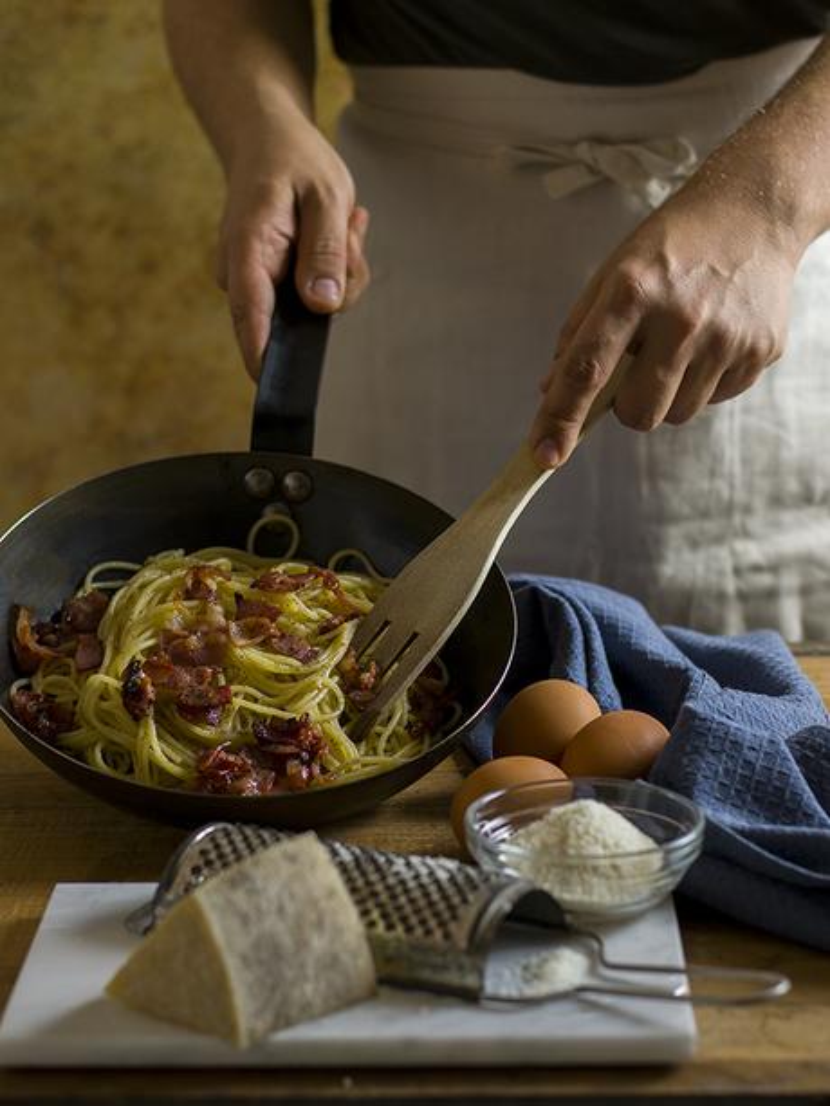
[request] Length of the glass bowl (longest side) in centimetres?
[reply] 11
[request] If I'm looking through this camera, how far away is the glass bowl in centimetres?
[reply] 129
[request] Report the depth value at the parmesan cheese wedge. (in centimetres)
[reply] 120
